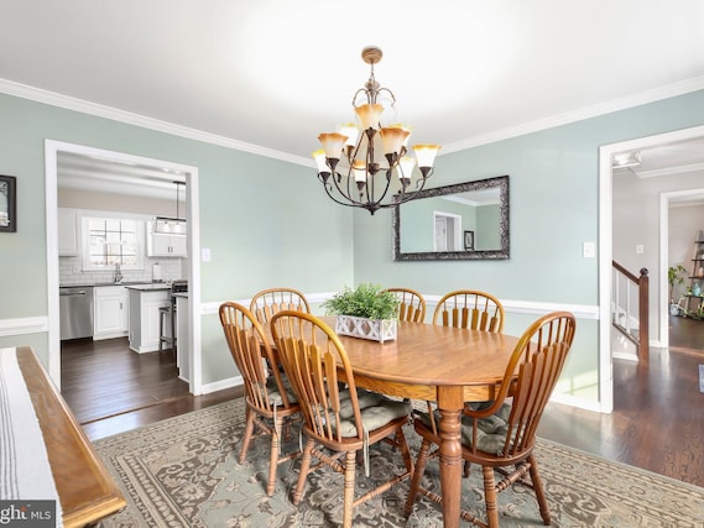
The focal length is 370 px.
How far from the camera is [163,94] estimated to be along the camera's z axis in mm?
2573

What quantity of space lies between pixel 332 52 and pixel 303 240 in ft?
7.45

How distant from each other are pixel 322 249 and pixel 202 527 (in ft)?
9.74

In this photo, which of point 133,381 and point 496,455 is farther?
point 133,381

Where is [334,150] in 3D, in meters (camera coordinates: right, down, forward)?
(-0.09, -0.60, 1.92)

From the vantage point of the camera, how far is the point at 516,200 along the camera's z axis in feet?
10.4

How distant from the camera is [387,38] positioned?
1.91 meters

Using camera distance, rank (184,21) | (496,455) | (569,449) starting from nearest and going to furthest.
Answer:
(496,455) → (184,21) → (569,449)

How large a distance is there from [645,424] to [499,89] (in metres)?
2.51

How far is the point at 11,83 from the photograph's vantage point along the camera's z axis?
2.44 metres

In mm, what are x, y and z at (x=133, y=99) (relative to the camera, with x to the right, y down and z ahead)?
(-1543, -1164, 2652)

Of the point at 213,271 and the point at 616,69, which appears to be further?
the point at 213,271

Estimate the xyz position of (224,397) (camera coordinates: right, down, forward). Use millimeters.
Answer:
(-1087, 1145, 3185)

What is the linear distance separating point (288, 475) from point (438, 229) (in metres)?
2.61

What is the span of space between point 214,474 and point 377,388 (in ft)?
3.88

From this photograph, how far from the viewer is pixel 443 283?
3.68m

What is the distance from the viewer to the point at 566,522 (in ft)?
5.07

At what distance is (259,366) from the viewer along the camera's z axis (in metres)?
1.79

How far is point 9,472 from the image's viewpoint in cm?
70

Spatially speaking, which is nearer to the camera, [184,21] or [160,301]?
[184,21]

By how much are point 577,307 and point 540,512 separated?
174 cm

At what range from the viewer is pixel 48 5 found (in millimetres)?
1722

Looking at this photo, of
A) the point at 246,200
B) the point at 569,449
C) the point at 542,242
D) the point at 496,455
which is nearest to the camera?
the point at 496,455
